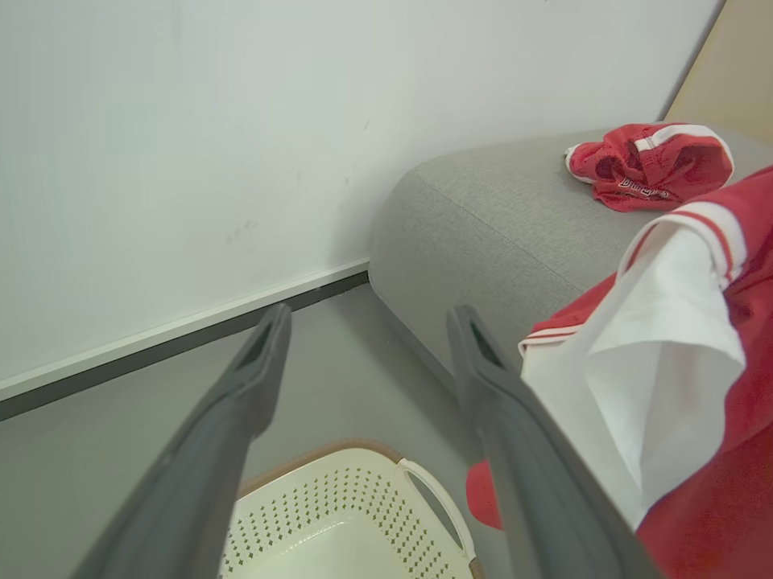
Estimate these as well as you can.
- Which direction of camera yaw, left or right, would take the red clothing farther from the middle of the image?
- Left
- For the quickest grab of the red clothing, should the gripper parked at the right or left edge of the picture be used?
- Right
